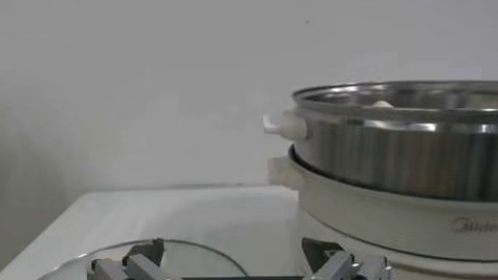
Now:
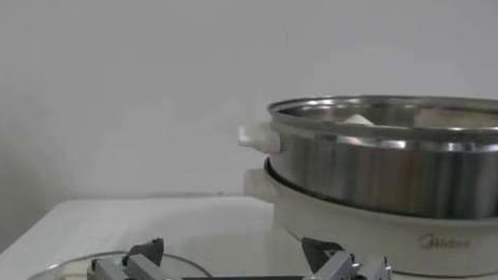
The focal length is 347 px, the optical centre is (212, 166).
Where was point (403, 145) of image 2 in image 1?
[433, 127]
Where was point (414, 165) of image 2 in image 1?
[445, 147]
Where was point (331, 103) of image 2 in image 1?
[356, 90]
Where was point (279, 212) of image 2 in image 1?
[305, 199]
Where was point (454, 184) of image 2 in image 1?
[488, 166]
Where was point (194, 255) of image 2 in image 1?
[218, 243]
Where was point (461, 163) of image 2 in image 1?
[495, 144]
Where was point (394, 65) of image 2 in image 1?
[418, 50]
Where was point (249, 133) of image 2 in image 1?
[273, 120]
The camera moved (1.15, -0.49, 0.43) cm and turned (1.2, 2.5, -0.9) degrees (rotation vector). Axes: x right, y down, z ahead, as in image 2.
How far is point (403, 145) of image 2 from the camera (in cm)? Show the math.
Match in image 1: (433, 127)
Lens distortion: small
Without the rotation = (433, 127) rotated by (-1.2, -2.5, 0.9) degrees = (412, 139)
Disparity in x = 412 - 403 = 9 px, too small to triangulate
Depth by eye ≈ 27.0 cm
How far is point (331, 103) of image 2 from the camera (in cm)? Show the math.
Match in image 1: (356, 90)
Lens distortion: small
Without the rotation = (356, 90) rotated by (-1.2, -2.5, 0.9) degrees = (339, 101)
Disparity in x = 339 - 331 = 8 px, too small to triangulate
Depth by eye ≈ 49.3 cm
